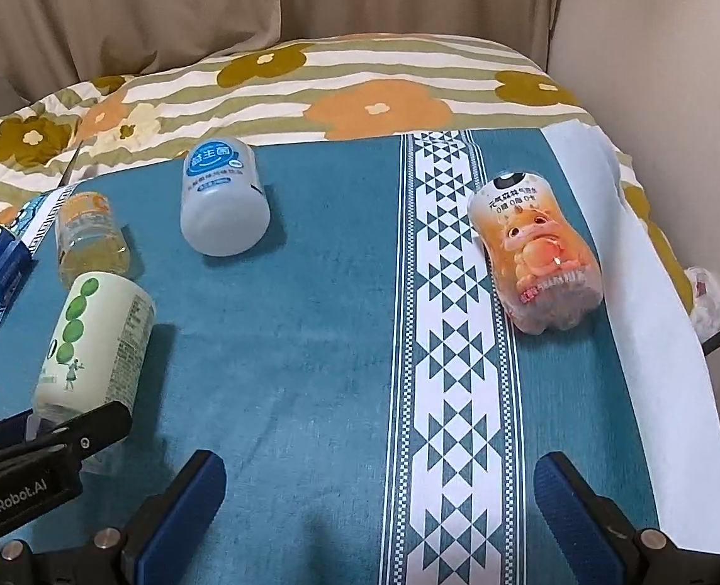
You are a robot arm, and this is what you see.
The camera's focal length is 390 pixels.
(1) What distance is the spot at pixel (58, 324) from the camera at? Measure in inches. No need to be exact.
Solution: 7
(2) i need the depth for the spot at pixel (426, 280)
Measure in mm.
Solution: 239
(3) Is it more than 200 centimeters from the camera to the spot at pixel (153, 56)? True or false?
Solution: False
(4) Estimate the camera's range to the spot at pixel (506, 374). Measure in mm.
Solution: 198
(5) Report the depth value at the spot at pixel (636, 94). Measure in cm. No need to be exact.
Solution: 66
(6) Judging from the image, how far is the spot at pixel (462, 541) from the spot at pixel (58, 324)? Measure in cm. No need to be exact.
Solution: 24
